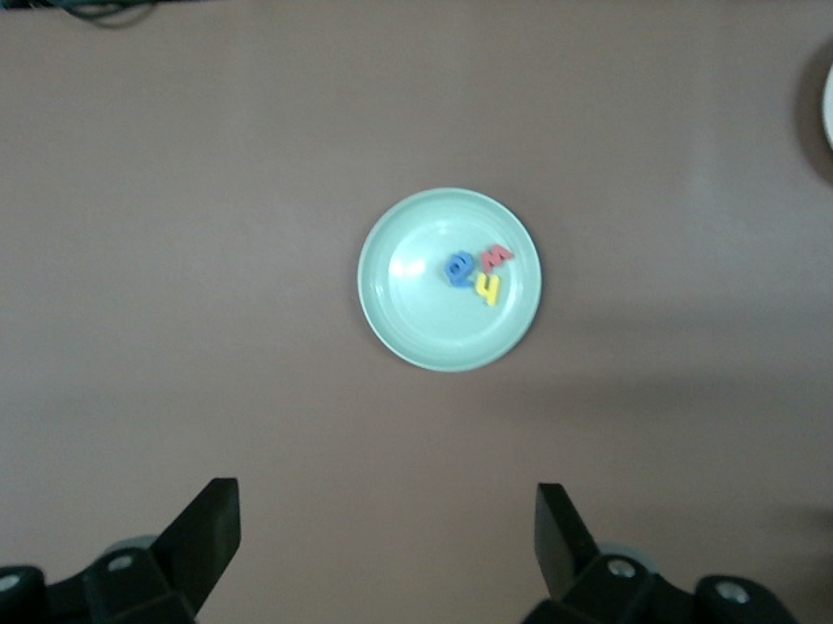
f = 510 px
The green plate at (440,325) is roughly 19.9 centimeters across.
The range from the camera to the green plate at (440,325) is 57.4 centimeters.
